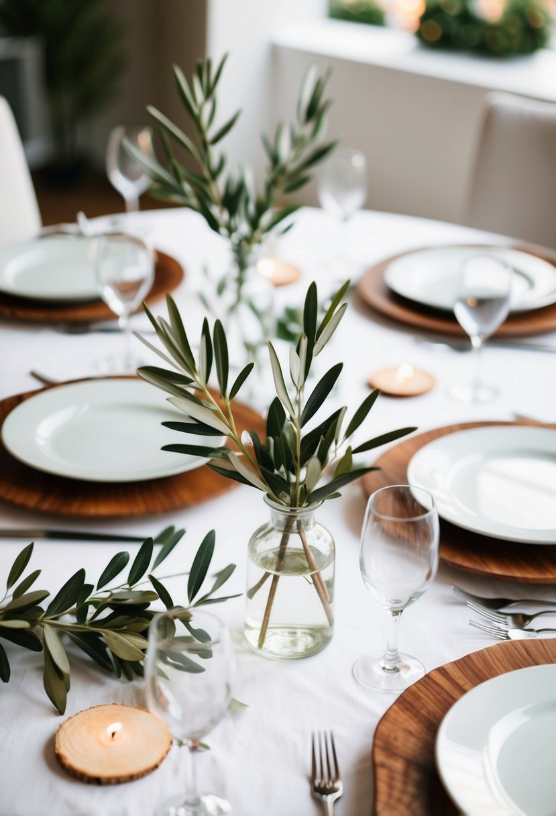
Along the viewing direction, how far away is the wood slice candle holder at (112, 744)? I'd estimate 104.6cm.
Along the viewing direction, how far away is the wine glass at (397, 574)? I'd estimate 109.4cm.
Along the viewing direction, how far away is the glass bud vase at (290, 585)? I'd estimate 113.3cm.
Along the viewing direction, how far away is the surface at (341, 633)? I'd estimate 117.5cm.
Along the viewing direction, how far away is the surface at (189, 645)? I'd estimate 94.6cm.
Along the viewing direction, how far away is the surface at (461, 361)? I'd estimate 167.2cm.
